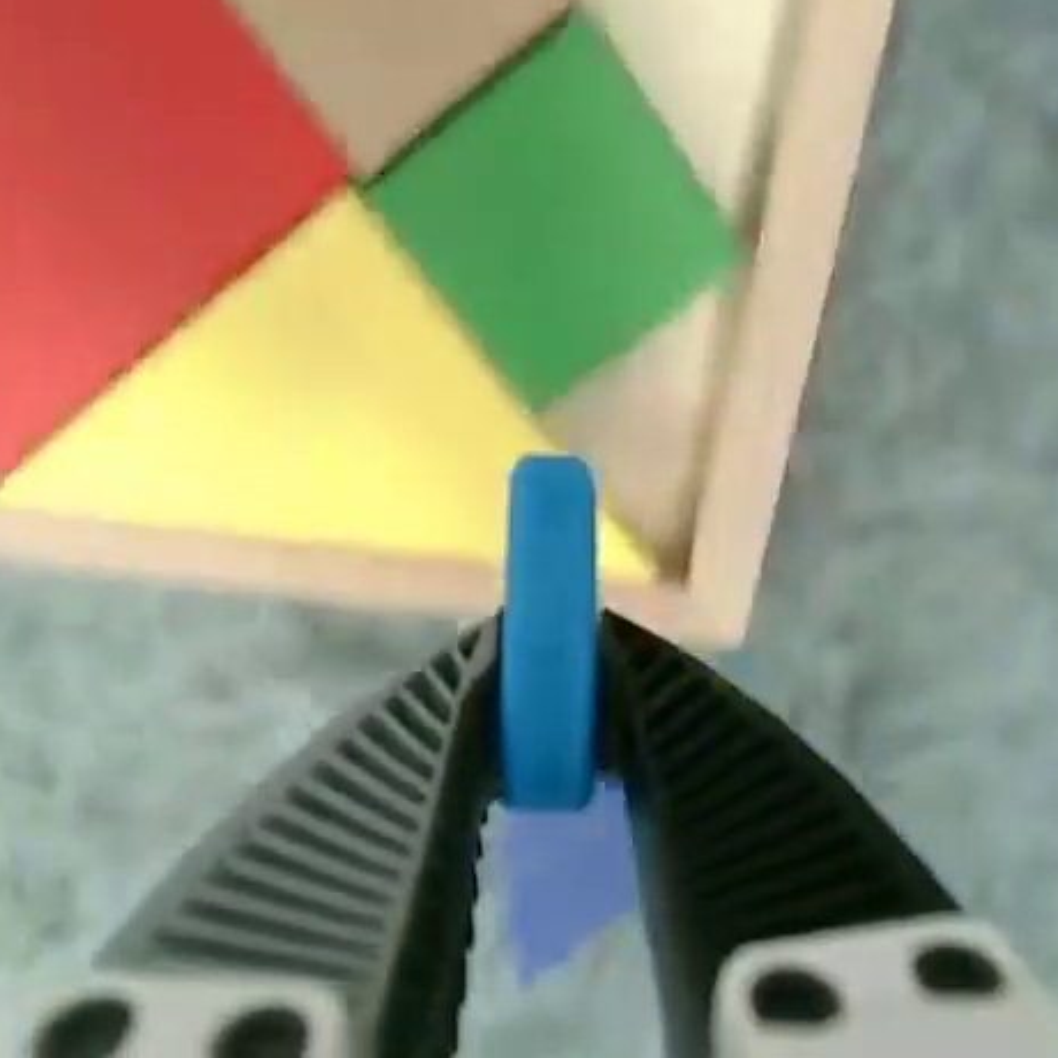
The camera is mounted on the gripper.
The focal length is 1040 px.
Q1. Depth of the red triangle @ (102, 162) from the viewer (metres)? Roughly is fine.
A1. About 0.14 metres.

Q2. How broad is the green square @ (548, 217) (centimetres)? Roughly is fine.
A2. The green square @ (548, 217): about 4 centimetres.

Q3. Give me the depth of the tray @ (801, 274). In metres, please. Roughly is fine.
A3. I'd say 0.14 metres.

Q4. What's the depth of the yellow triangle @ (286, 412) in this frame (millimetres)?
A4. Roughly 149 millimetres.

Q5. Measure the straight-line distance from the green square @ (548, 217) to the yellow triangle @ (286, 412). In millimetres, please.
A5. 47 millimetres

